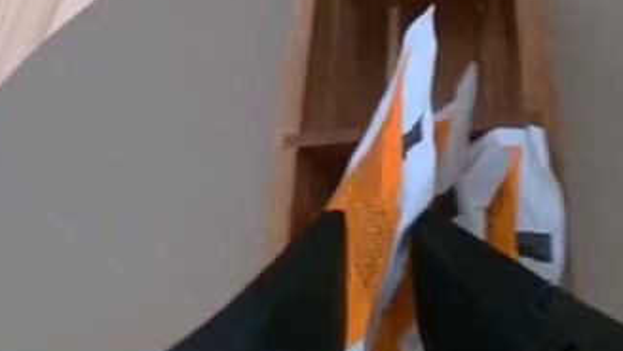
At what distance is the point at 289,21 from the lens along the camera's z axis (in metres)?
0.264

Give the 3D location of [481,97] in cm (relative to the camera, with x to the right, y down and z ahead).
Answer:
(5.8, -2.7, 20.8)

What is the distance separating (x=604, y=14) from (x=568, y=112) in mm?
41

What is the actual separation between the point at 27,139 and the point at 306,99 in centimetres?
17.5

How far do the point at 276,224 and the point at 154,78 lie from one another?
0.139 meters

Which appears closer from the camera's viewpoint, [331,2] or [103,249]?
[331,2]

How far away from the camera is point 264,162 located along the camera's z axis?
0.240 m

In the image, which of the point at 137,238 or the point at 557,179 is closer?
the point at 557,179

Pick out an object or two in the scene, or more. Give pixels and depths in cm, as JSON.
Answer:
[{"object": "long brown wooden tray", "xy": [352, 46], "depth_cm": 21.4}]

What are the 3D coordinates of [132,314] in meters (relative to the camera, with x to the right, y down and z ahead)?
(-0.067, 0.052, 0.236)

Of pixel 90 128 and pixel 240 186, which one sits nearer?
pixel 240 186

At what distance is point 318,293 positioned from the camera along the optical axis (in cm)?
7.5

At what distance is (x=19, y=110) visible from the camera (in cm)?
30.7

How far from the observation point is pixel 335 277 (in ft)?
0.264

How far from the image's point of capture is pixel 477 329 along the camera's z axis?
0.238 ft

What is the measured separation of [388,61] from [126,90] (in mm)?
128

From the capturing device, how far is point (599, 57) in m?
0.205

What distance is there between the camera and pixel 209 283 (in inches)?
8.98
